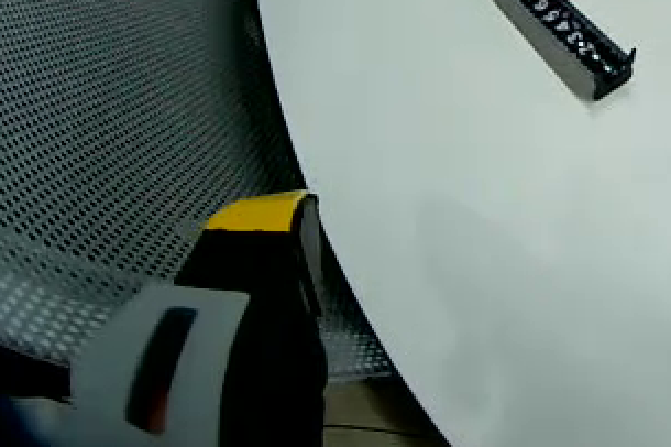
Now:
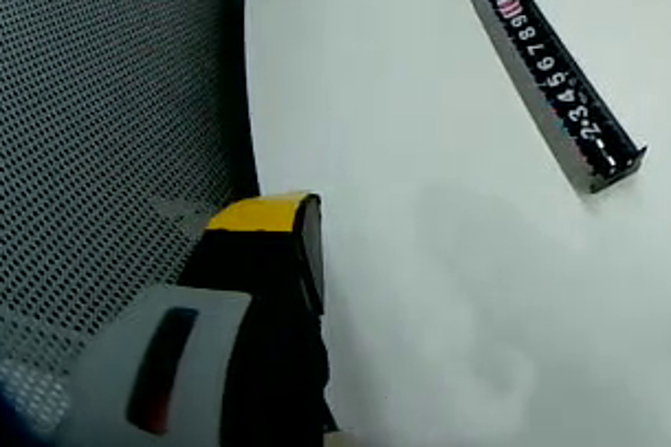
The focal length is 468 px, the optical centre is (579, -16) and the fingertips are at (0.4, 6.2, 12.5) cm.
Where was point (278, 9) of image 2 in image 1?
[287, 8]
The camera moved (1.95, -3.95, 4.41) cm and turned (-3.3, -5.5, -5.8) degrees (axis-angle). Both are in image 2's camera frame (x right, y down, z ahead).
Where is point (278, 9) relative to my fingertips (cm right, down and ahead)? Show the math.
Same point in image 1: (287, 8)
Lens distortion: too large to triangulate
Depth by eye ≈ 24.2 cm
Right of the camera ≈ -18.3 cm
Down from the camera ≈ 1.6 cm
From the fingertips = (right, down, depth) - fingertips = (-18.3, 1.6, 24.2) - (0.4, 6.2, 12.5) = (-18.7, -4.6, 11.7) cm
Between the fingers? no
